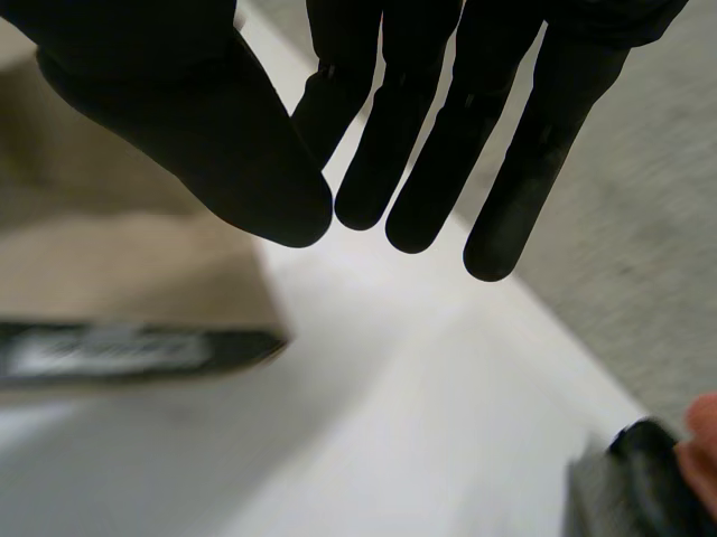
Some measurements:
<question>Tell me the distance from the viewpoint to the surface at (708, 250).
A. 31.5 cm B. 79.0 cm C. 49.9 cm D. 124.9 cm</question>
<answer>C. 49.9 cm</answer>
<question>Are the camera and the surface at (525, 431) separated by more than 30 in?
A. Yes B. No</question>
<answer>B. No</answer>
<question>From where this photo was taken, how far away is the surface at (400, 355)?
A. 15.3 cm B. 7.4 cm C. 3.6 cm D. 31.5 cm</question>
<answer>D. 31.5 cm</answer>
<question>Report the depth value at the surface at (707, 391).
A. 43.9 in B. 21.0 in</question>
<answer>B. 21.0 in</answer>
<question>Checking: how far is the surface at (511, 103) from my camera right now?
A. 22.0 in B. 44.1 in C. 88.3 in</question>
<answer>A. 22.0 in</answer>
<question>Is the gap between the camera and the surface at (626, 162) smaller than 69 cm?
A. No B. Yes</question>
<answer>B. Yes</answer>
